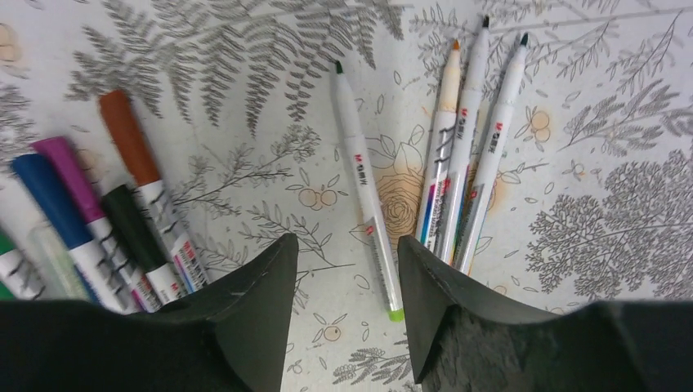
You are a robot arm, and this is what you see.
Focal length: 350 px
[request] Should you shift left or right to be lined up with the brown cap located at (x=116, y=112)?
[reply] My answer: left.
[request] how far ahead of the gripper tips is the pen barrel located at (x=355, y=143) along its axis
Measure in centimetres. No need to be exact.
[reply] About 5 cm along the axis.
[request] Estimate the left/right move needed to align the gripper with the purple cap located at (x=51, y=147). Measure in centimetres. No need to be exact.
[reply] 13 cm left, approximately.
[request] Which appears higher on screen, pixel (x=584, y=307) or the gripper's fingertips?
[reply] The gripper's fingertips are higher in the photo.
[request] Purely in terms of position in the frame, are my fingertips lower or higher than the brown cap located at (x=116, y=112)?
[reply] In the frame, the fingertips appear lower than the brown cap located at (x=116, y=112).
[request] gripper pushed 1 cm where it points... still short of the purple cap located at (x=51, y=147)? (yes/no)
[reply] yes
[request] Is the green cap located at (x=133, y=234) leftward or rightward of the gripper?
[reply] The answer is left.
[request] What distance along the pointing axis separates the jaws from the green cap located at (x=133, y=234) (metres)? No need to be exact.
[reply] 0.01 m along the approach axis.
